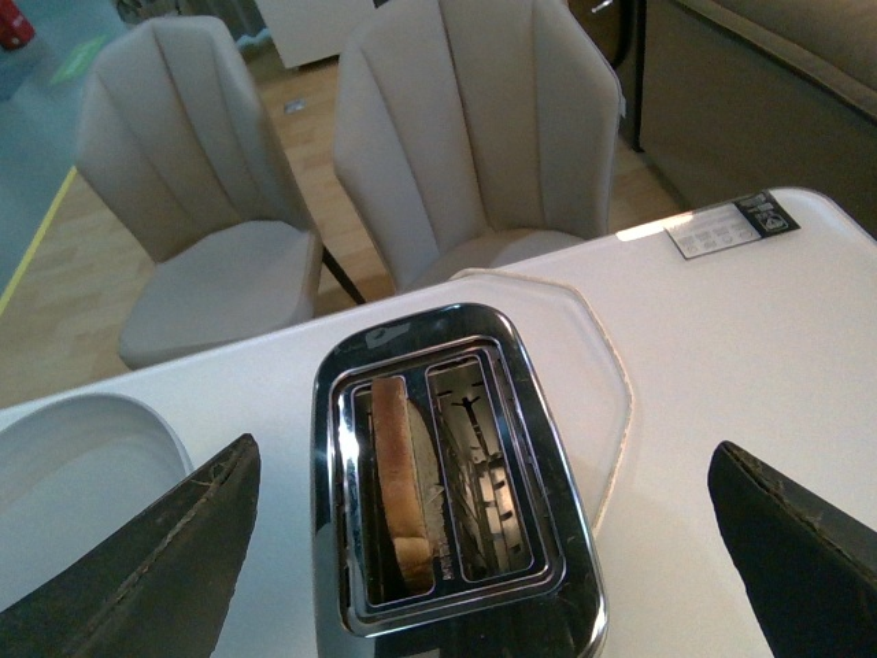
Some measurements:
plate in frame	yes
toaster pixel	(459,603)
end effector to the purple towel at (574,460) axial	not found
